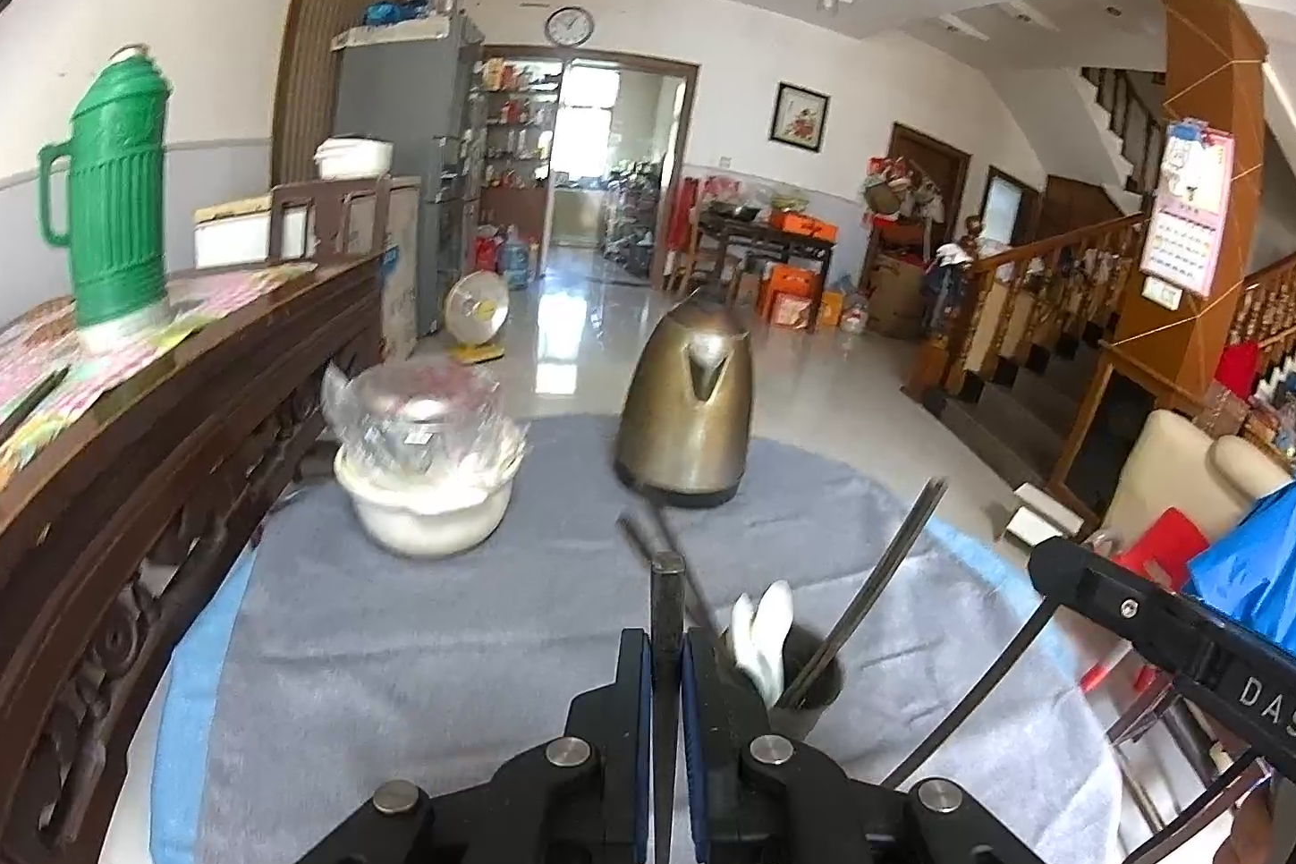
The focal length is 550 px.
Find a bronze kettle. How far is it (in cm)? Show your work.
Pixel: (684, 427)
Opposite edges: (673, 504), (704, 300)
Span in pixels = sqrt((704 - 673)**2 + (504 - 300)**2) = 206 px
Actual span ~ 22.5 cm
Depth = focal length * actual span / span in pixels = 550 * 22.5 / 206 = 60.1 cm
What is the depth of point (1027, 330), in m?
2.720
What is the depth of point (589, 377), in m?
2.501
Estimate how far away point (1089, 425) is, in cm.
175.4
